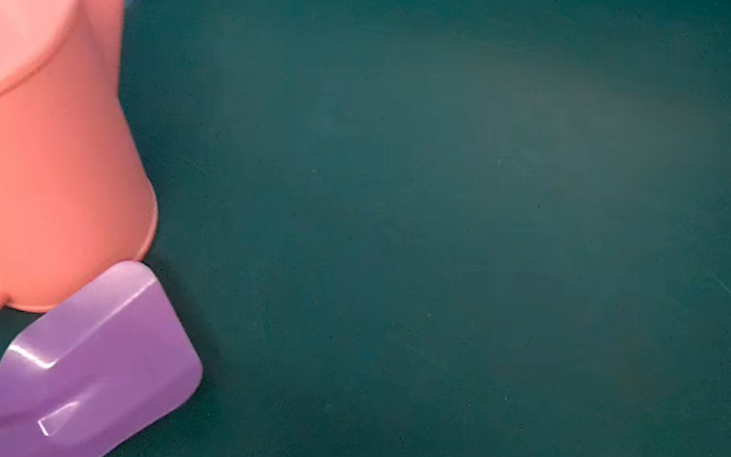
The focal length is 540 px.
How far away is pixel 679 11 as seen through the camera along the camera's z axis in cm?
38.1

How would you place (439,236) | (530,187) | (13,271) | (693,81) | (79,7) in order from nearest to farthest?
(79,7)
(13,271)
(439,236)
(530,187)
(693,81)

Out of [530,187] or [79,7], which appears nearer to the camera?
[79,7]

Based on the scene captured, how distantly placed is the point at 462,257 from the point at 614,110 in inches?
5.30

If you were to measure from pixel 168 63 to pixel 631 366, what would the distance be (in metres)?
0.294

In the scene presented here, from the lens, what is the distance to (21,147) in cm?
16.9

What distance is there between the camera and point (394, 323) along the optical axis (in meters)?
0.246

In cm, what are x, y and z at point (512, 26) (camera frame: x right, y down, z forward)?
(9.1, -12.0, 36.4)

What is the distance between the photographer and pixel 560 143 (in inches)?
12.31

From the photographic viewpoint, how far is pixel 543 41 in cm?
35.8

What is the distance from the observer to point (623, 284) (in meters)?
0.268

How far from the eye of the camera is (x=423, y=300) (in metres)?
0.253

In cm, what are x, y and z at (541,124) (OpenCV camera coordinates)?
(9.7, -5.3, 31.9)

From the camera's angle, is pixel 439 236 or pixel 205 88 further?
pixel 205 88

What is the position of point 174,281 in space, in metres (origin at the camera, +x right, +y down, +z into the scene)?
(-0.092, 0.024, 0.246)

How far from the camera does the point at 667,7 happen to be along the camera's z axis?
38.3cm

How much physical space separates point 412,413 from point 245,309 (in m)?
0.085

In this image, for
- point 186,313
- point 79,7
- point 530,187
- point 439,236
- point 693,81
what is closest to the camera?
point 79,7

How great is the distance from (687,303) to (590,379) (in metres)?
0.063

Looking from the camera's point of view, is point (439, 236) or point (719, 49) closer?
point (439, 236)

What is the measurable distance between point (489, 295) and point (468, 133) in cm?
9.5

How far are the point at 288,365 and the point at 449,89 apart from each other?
7.29 inches

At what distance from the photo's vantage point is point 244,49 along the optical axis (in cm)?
33.6
